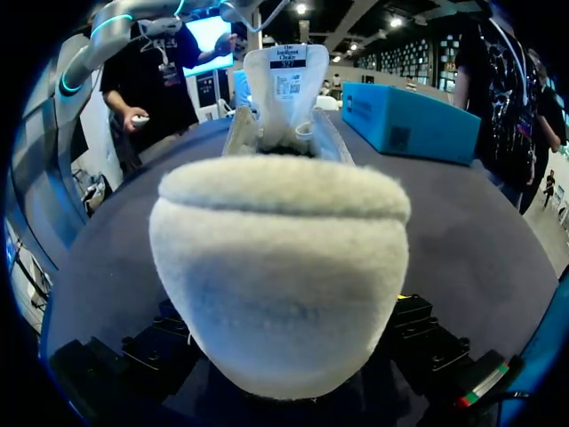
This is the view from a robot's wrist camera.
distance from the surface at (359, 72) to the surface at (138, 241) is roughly 666.9 cm
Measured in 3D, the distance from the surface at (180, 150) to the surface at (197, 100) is 463.0 cm.
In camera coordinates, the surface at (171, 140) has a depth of 58.9 cm.
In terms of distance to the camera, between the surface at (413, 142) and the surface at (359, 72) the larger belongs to the surface at (359, 72).
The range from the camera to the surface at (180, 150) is 43.7 cm.
